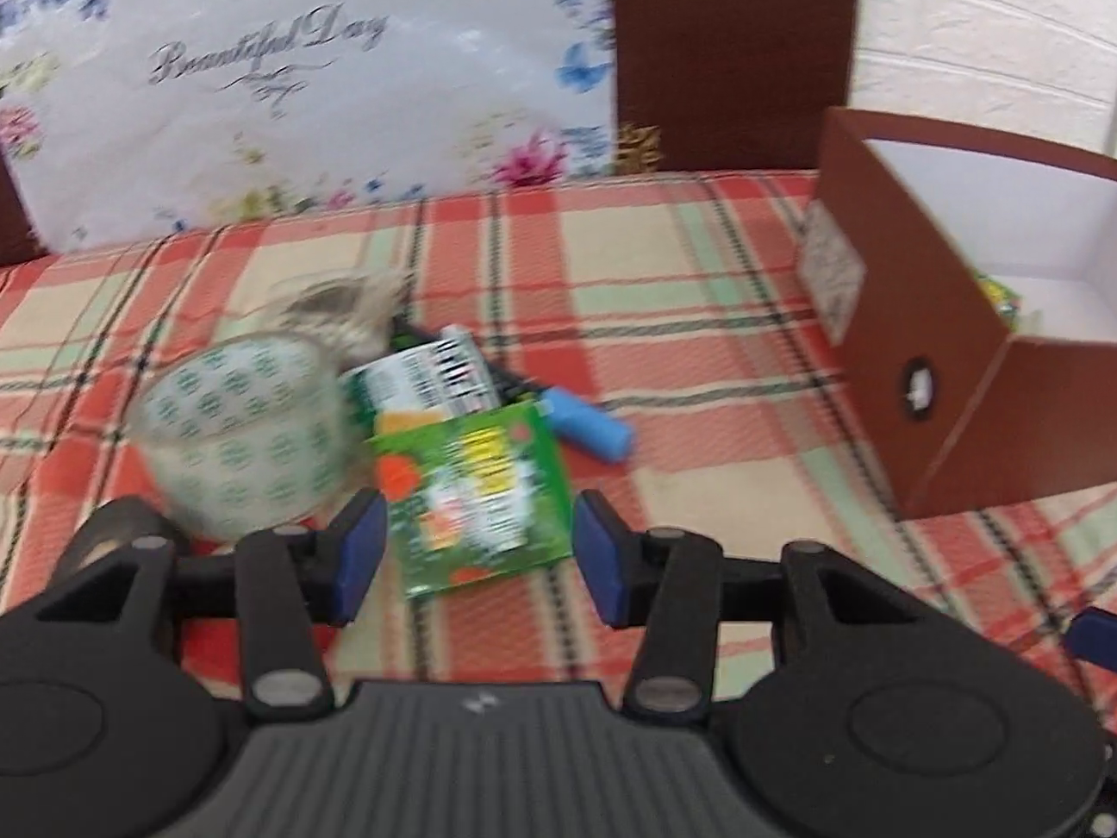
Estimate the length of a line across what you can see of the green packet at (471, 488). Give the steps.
Real size ≈ 5.6 cm
Edges: (455, 418), (493, 576)
Size in pixels = sqrt((493 - 455)^2 + (576 - 418)^2) = 163 px
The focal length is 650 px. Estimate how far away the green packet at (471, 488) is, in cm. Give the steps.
Distance from the camera = focal length * real size / size in pixels = 650 * 5.6 / 163 = 22.3 cm
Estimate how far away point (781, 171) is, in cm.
44.3
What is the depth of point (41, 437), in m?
0.28
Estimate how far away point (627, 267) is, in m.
0.35
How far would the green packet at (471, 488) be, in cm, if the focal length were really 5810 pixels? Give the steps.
Distance from the camera = focal length * real size / size in pixels = 5810 * 5.6 / 163 = 199.6 cm
